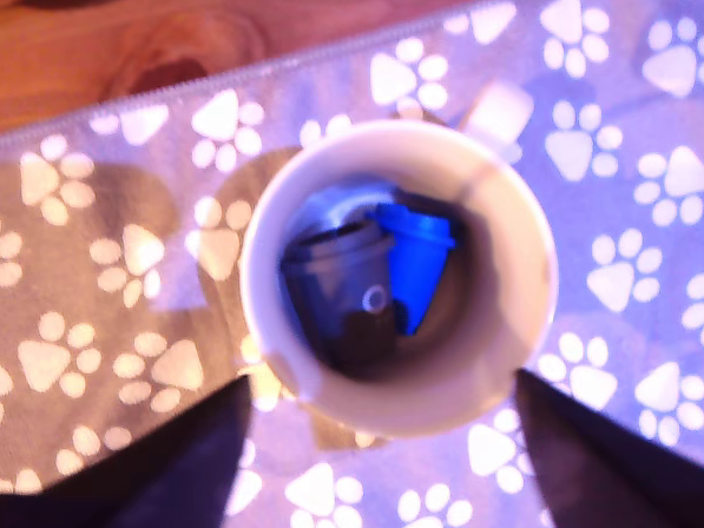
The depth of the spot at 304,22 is 0.214m.
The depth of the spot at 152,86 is 0.213m.
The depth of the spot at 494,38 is 0.211m.
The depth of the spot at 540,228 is 0.136m.
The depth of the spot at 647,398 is 0.212m.
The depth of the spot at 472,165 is 0.141m.
